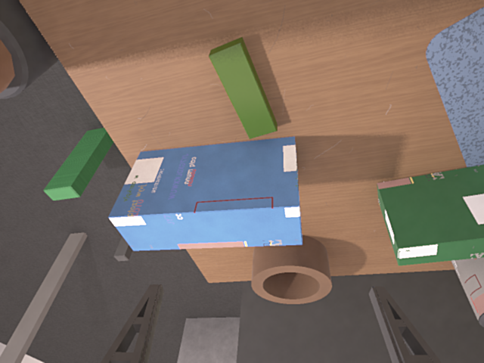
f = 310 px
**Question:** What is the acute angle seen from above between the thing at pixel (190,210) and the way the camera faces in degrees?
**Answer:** 75°

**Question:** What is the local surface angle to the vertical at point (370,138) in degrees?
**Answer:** 90°

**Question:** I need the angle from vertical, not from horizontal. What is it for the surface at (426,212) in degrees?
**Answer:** 0°

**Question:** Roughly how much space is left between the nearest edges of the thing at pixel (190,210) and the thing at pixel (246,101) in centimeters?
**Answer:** 1.1 centimetres

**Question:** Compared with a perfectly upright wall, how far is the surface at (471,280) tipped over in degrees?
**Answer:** 0°

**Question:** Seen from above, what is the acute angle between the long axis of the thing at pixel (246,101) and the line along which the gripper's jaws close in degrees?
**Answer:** 67°

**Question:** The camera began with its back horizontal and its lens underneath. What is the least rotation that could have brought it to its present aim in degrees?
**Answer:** 45°

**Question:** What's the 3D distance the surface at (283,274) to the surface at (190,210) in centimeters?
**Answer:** 26.6 centimetres

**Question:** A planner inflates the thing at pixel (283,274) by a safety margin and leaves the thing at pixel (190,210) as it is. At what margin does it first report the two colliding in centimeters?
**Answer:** 10.7 centimetres

